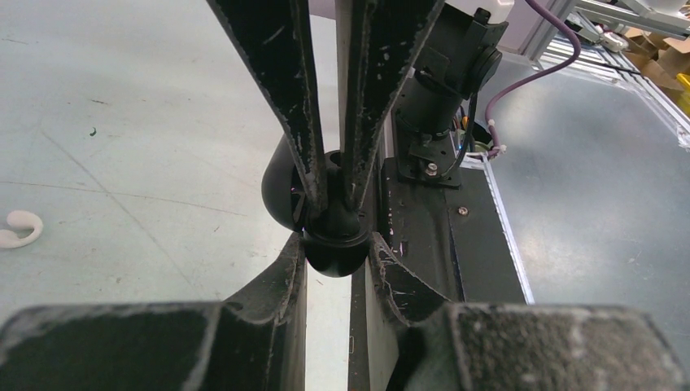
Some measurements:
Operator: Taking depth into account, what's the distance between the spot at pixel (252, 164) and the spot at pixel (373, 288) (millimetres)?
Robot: I get 271 millimetres.
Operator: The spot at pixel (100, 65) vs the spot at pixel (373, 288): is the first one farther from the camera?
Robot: yep
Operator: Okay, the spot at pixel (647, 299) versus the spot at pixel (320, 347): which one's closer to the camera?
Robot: The nearer one is the spot at pixel (320, 347).
